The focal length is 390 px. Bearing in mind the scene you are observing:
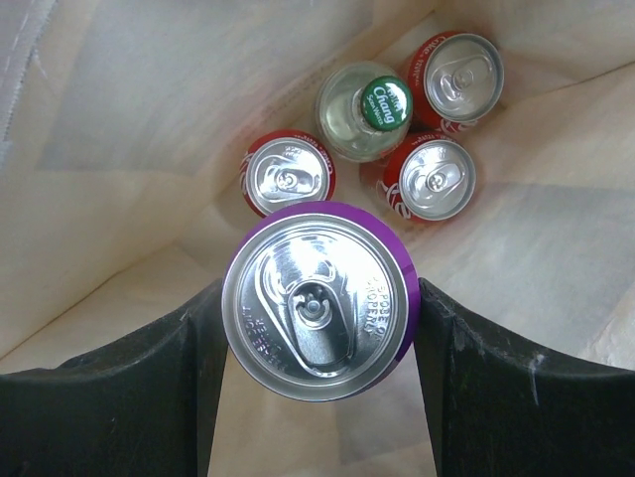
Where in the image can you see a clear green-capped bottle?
(366, 111)

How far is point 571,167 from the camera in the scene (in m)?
0.21

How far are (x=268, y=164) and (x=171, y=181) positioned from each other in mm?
64

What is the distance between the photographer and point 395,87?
19.7cm

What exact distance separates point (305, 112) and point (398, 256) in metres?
0.23

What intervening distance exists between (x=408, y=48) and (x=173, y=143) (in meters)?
0.22

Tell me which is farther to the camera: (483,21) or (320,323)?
(483,21)

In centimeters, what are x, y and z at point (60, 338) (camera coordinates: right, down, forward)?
(-13.8, 4.9, 20.1)

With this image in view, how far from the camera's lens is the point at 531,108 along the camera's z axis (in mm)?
299

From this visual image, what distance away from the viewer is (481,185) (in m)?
0.30

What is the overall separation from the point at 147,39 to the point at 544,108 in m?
0.27

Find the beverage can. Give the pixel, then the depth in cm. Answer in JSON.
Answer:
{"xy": [317, 323], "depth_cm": 11.5}

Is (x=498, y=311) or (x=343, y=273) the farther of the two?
(x=498, y=311)

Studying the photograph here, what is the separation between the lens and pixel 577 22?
186 mm

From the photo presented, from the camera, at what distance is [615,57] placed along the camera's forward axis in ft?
0.67

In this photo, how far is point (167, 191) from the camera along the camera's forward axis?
25.9cm

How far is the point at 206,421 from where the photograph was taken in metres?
0.11

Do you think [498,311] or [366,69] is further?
[366,69]

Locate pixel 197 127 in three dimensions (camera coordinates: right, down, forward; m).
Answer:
(-0.073, -0.067, 0.223)
